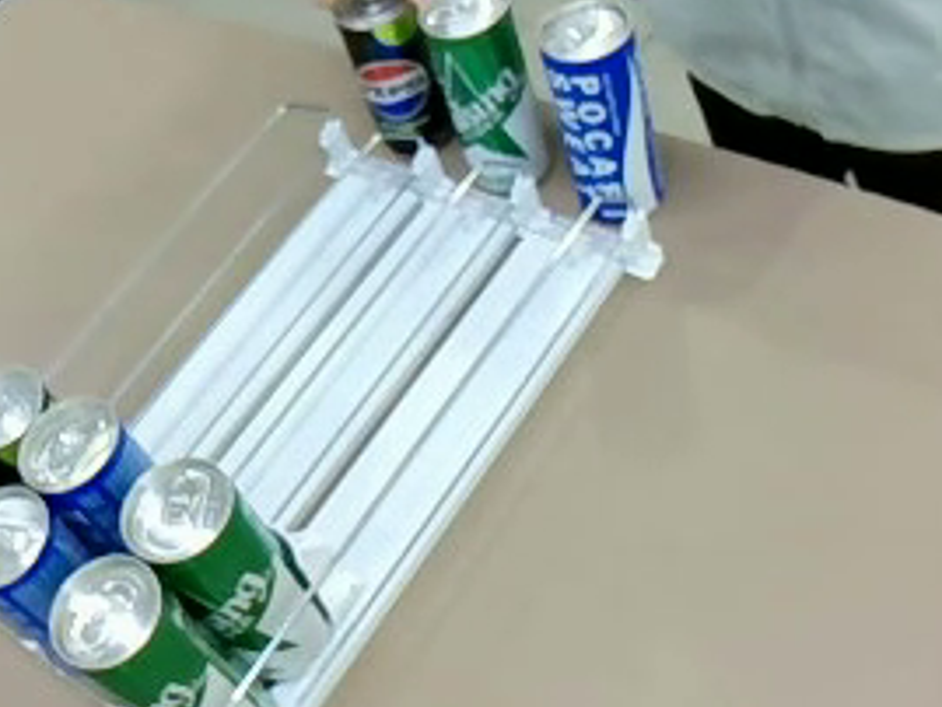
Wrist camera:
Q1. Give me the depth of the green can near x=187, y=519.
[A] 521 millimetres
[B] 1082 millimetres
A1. A

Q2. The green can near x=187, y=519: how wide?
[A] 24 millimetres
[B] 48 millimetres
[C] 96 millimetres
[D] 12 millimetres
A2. B

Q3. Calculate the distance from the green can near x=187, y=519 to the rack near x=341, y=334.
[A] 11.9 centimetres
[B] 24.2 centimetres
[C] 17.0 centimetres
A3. B

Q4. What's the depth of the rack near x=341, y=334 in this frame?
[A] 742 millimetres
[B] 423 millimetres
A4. A

